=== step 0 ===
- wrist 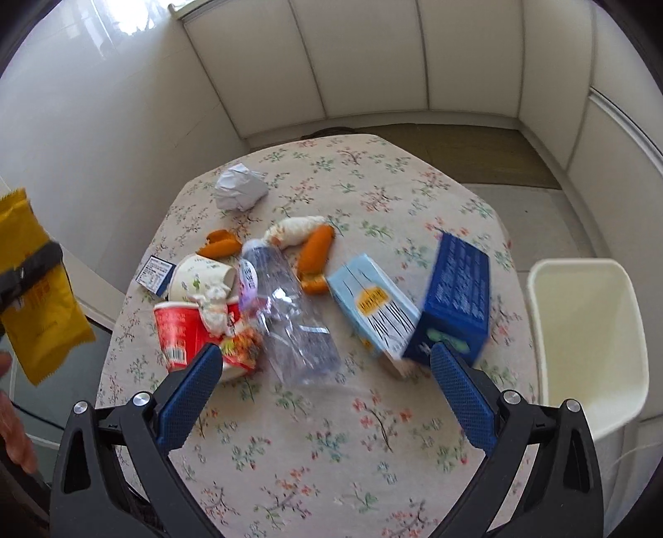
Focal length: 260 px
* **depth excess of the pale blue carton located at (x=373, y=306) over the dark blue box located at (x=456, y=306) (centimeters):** 6.0
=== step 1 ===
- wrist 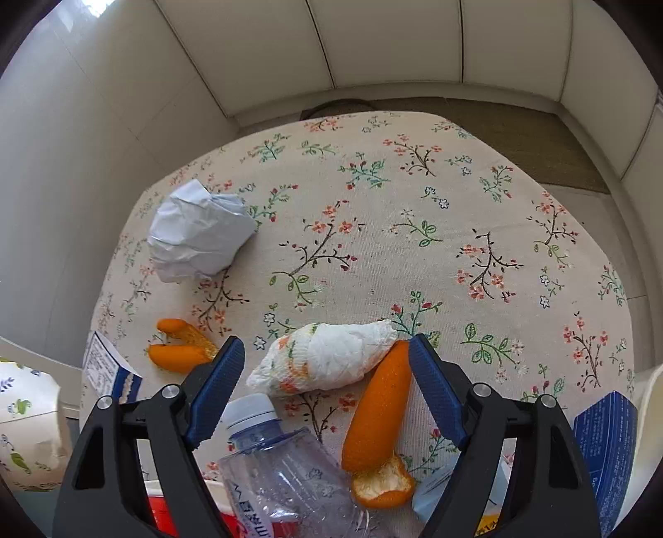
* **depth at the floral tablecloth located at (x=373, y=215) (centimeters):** 18.1
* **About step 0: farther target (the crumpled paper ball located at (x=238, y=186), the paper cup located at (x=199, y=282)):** crumpled paper ball
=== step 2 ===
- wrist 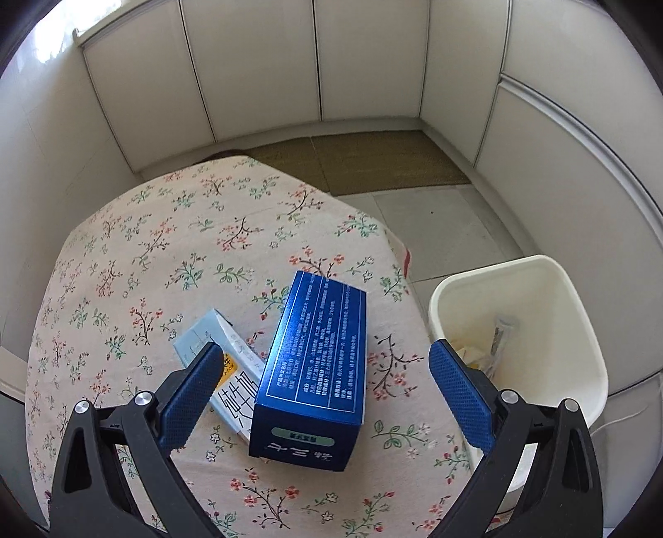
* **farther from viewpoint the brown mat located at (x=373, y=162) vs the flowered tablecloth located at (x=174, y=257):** brown mat
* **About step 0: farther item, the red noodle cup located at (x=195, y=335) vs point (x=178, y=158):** point (x=178, y=158)
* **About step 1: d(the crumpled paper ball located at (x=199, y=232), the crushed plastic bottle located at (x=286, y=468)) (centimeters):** 14.6
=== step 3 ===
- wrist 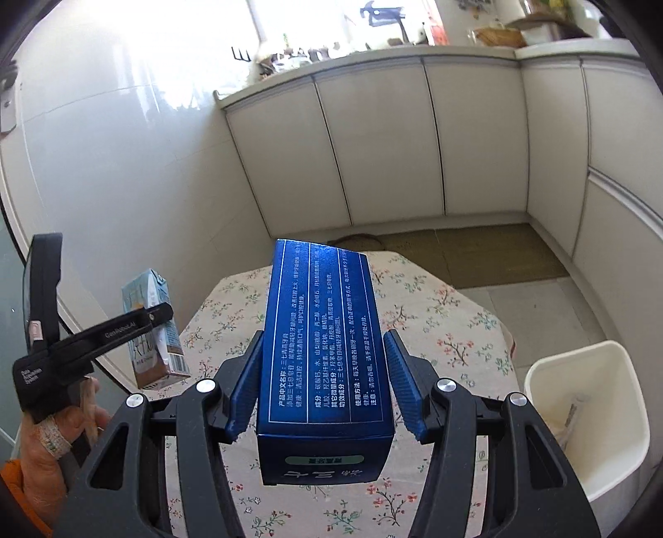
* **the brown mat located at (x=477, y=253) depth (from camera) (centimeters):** 84.8
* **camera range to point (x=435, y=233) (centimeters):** 101.9
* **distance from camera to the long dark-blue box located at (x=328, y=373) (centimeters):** 9.8
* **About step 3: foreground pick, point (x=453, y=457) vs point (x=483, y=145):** point (x=453, y=457)
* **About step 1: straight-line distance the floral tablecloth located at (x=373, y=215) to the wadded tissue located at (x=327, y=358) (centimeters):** 10.7
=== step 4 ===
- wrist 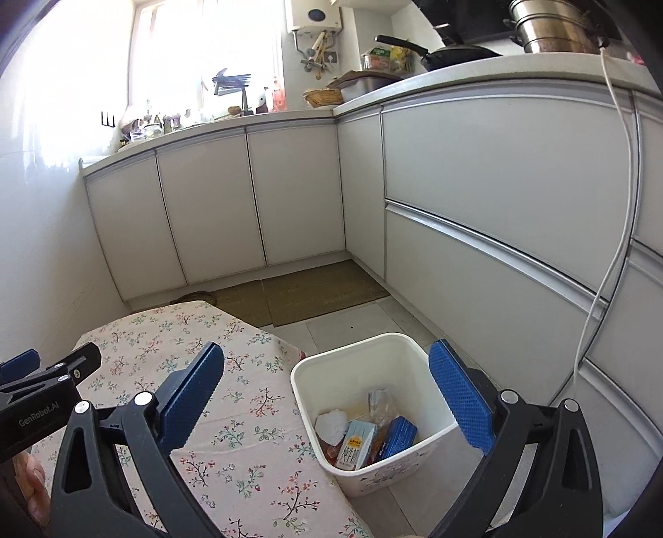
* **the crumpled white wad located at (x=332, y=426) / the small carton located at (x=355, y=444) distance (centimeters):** 6.3
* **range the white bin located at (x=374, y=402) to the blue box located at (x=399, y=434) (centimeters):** 8.6
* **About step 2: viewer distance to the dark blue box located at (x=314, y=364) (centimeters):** 13.4
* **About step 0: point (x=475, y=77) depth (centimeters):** 59.7
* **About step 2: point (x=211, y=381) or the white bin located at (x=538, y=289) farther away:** white bin located at (x=538, y=289)
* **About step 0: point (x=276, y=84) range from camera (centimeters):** 74.7
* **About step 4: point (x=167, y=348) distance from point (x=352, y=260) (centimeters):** 104.7
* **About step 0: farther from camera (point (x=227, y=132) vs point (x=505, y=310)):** point (x=227, y=132)
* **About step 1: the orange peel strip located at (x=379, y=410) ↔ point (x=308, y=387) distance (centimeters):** 4.1
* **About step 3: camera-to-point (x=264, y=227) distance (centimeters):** 115.1
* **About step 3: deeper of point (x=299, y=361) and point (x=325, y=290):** point (x=325, y=290)
